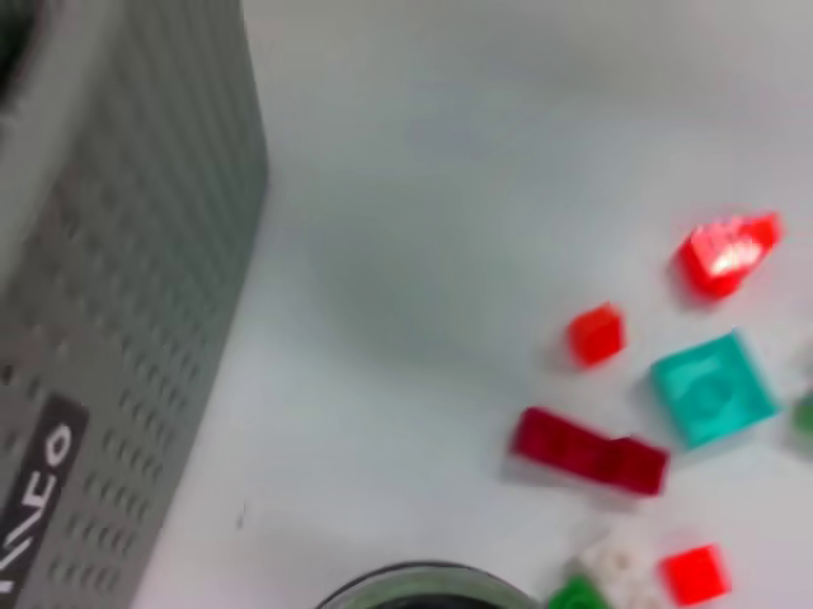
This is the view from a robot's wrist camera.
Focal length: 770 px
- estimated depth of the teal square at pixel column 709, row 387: 27 cm
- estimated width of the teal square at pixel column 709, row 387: 3 cm
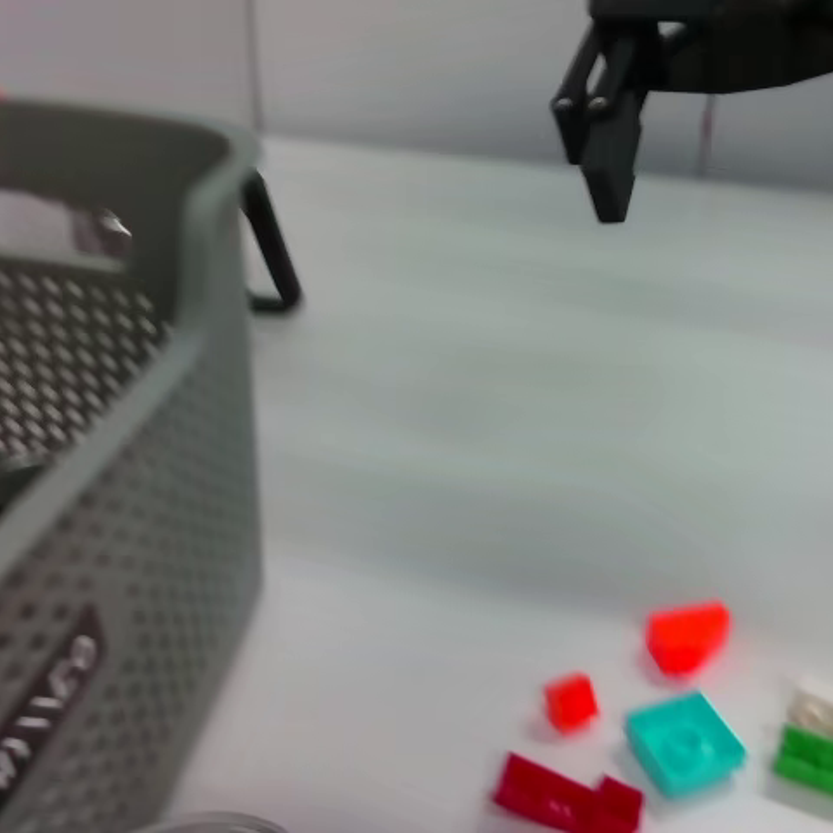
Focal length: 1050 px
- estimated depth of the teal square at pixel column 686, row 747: 38 cm
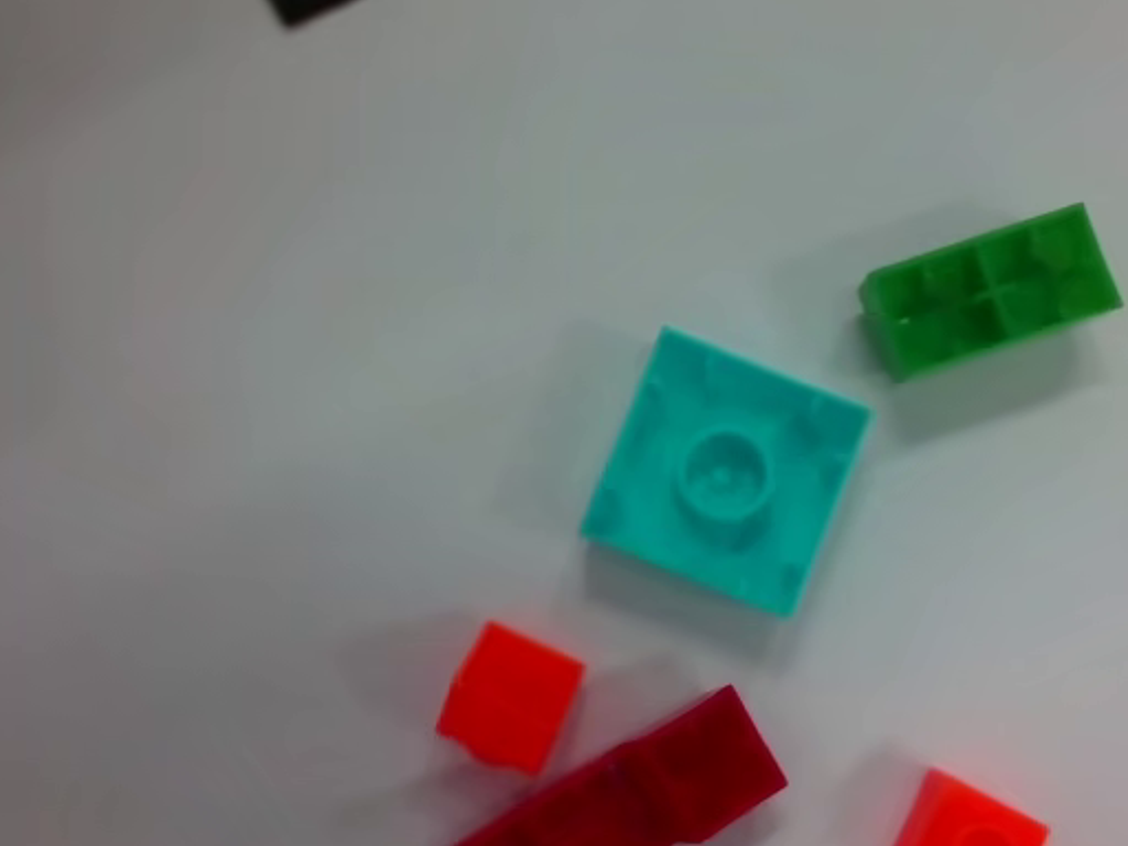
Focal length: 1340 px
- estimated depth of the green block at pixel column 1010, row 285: 19 cm
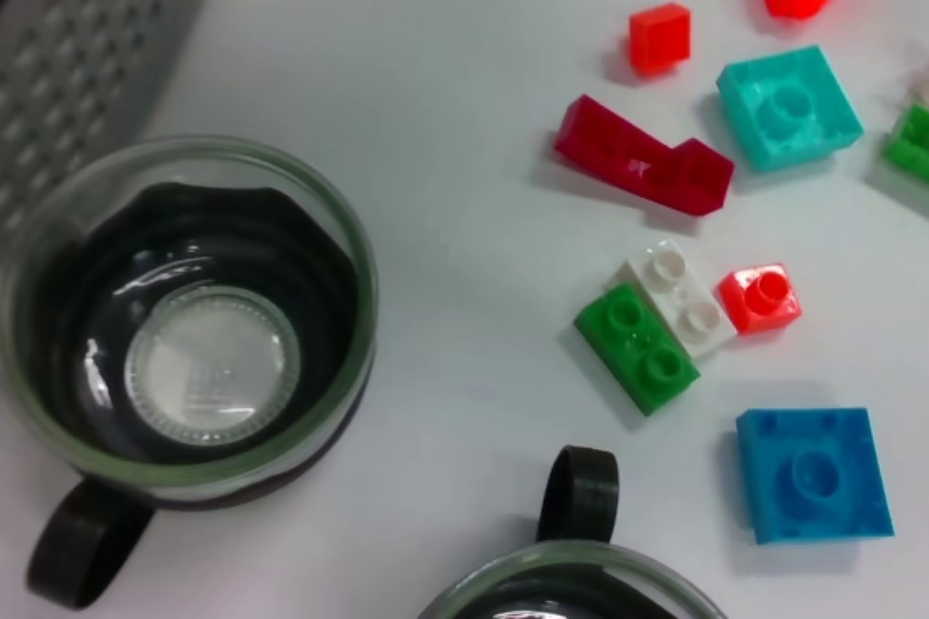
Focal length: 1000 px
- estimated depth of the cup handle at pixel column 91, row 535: 20 cm
